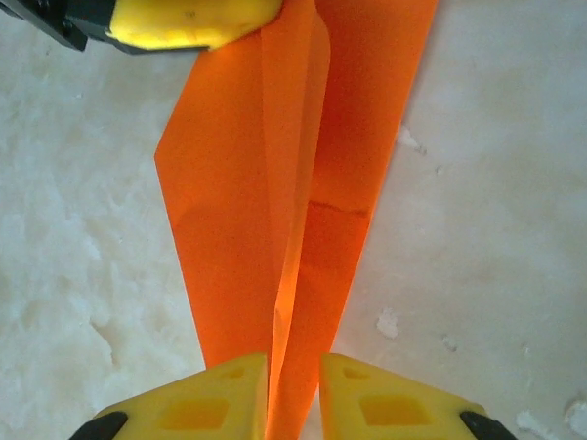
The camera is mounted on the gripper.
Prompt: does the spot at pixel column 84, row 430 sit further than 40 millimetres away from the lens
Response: Yes.

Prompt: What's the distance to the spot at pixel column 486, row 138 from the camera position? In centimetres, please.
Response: Depth: 10.4 centimetres.

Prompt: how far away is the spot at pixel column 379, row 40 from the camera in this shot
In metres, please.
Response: Depth: 0.124 metres.

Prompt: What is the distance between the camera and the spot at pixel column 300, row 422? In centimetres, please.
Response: It's 11.0 centimetres away.

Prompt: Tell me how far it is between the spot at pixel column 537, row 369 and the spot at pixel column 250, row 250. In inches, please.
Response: The distance is about 3.5 inches.

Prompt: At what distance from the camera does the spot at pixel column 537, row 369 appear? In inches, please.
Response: Roughly 3.5 inches.

